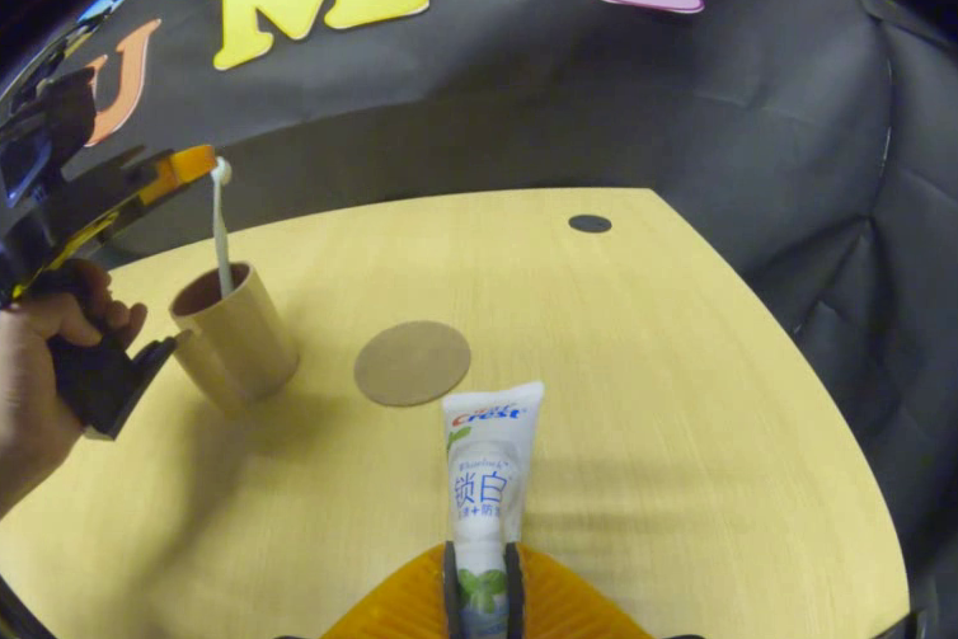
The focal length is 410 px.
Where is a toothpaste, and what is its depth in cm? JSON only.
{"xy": [492, 418], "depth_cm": 16.3}
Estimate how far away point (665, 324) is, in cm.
33.2
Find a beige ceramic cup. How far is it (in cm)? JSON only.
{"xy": [238, 351], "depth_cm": 25.7}
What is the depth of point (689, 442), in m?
0.247
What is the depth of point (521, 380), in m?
0.294
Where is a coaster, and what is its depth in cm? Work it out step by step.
Pixel: (413, 361)
Opposite edges: (356, 382), (468, 344)
Size in the image = sqrt((468 - 356)^2 + (382 - 344)^2) = 118 px
Actual size: about 9.4 cm
Distance from the camera = focal length * actual size / size in the image = 410 * 9.4 / 118 = 32.7 cm
